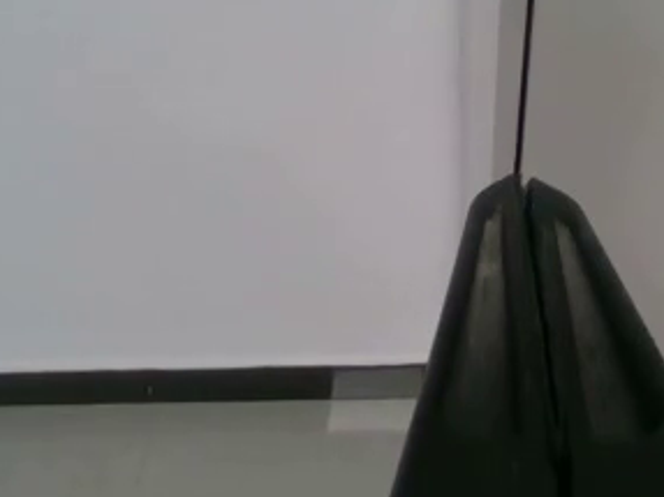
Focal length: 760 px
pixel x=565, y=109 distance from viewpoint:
25.9 centimetres
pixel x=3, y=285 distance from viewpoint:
78.6 centimetres
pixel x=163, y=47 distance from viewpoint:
57.6 centimetres
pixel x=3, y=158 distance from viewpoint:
66.7 centimetres
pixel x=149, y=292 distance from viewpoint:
78.1 centimetres
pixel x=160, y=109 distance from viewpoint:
61.6 centimetres
